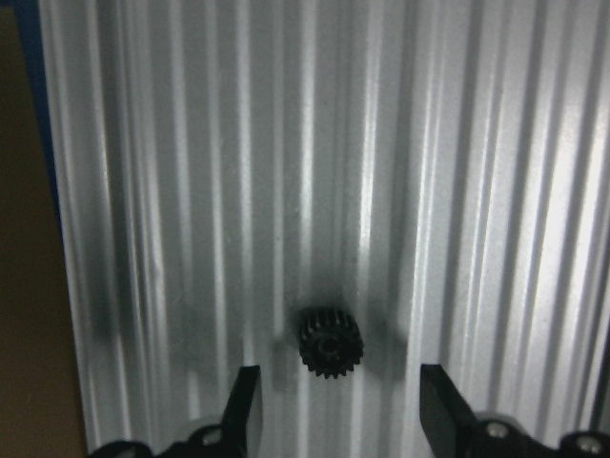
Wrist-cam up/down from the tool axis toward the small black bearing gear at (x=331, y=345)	up
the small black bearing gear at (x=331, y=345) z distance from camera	15.0 centimeters
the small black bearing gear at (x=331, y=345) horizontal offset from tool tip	0.4 centimeters left
